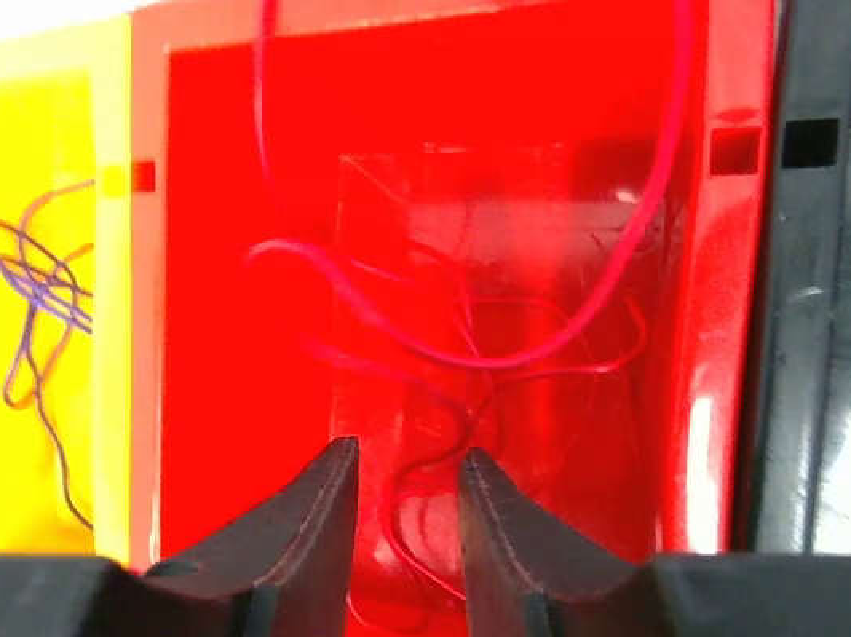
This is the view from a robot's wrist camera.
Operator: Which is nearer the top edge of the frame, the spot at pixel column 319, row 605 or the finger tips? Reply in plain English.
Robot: The finger tips are nearer the top of the frame than the spot at pixel column 319, row 605.
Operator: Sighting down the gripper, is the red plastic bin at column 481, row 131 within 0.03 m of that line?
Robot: No
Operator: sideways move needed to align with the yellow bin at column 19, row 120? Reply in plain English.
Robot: For the yellow bin at column 19, row 120: 0.104 m left.
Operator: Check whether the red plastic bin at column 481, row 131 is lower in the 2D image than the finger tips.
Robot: No.
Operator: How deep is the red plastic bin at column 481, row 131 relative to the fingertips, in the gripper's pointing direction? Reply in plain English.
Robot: About 0.074 m, forward only.
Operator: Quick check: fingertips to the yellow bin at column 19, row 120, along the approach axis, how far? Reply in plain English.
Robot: Estimated 0.077 m.
